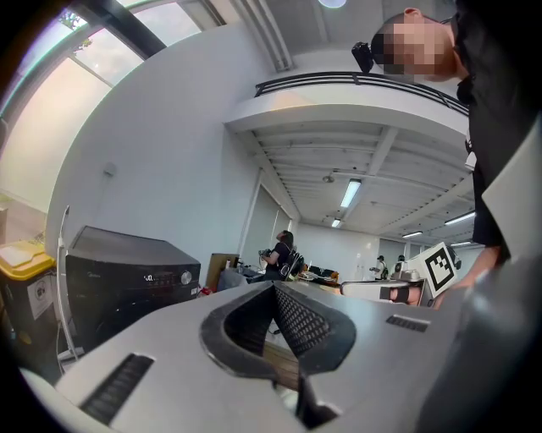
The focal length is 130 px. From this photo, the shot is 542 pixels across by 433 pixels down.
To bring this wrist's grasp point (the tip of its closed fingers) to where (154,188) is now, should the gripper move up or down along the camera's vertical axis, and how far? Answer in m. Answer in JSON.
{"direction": "up", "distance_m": 0.318}

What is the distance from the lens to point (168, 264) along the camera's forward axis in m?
0.459

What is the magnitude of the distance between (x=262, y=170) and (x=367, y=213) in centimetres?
367.9

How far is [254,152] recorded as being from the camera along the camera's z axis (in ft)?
6.747

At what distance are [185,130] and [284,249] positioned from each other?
6.284 feet

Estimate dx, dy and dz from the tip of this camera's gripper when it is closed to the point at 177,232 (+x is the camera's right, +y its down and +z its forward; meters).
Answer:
(-0.983, 0.106, 1.052)

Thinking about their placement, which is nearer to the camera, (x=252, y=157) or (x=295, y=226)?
(x=252, y=157)

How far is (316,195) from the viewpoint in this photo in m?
3.599

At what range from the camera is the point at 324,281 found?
466.9cm

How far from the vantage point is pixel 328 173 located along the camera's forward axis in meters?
2.457

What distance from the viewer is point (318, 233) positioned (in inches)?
217.64

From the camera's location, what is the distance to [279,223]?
4.449 meters

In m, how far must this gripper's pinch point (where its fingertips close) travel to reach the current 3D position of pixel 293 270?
1.852

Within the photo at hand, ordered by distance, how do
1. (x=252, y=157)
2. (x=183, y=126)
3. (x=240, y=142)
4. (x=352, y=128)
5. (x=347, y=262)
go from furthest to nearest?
(x=347, y=262) → (x=252, y=157) → (x=240, y=142) → (x=352, y=128) → (x=183, y=126)

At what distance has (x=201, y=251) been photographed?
4.910 feet

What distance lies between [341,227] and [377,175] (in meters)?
3.715

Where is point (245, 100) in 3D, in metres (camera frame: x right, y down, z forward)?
(-0.391, -1.832, 1.542)

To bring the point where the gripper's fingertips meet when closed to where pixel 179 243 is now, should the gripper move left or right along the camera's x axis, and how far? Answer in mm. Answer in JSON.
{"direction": "left", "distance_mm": 990}

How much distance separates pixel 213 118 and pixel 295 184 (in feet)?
8.137

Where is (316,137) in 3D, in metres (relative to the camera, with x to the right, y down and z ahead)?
(0.691, -1.215, 1.673)

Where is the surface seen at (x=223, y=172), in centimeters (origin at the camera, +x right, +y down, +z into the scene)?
(-64.7, -62.9, 163.2)

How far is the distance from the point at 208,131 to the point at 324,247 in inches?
220.84

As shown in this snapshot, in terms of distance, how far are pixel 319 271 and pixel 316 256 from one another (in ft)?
2.170

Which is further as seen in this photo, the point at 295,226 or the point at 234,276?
the point at 295,226

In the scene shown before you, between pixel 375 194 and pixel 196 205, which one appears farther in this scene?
pixel 375 194

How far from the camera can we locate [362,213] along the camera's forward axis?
3794mm

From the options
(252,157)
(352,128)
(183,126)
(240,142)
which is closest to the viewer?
(183,126)
